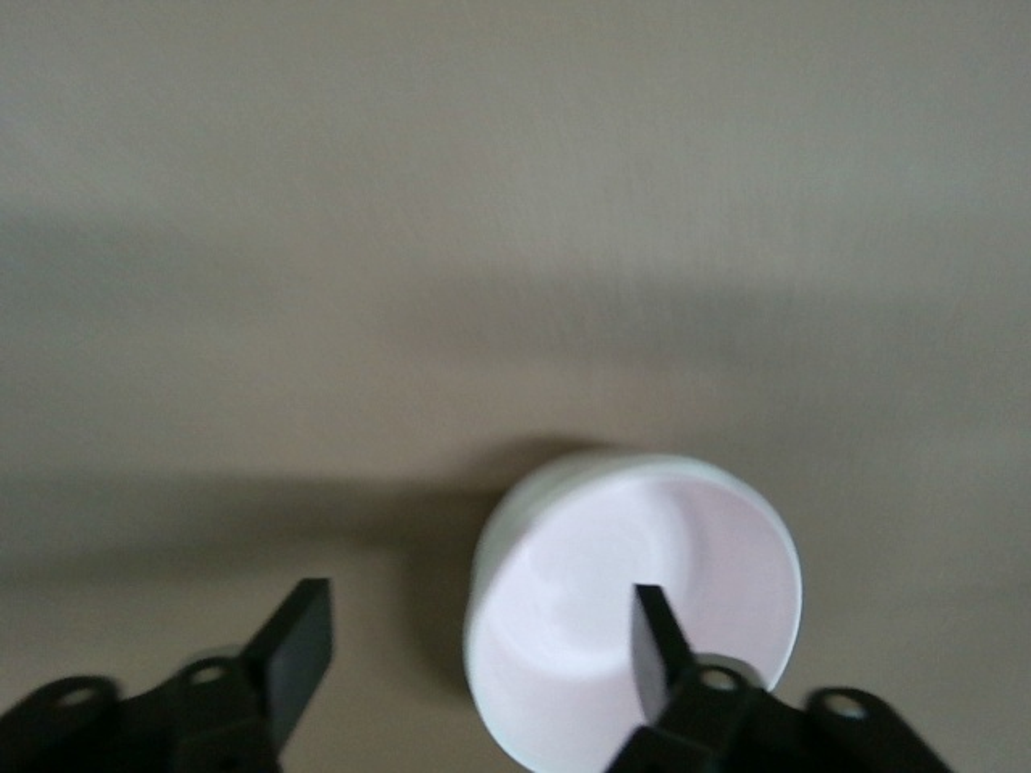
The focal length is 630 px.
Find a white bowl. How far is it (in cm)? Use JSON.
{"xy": [596, 524], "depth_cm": 23.6}
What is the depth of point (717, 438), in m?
0.253
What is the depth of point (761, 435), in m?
0.258
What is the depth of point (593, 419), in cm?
23.7
